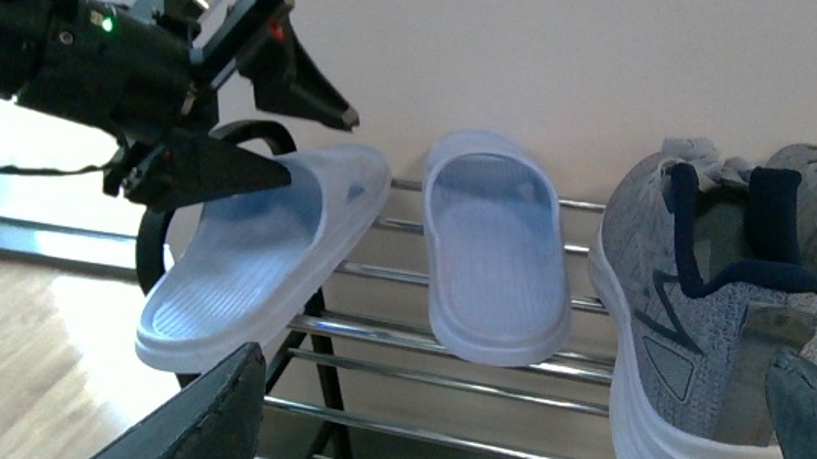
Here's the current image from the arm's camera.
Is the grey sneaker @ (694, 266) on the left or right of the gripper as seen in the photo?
Confirmed: right.
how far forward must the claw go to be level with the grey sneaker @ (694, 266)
0.129 m forward.
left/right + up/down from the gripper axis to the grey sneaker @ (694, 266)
It's 0.084 m right and 0.067 m down in the gripper's frame.
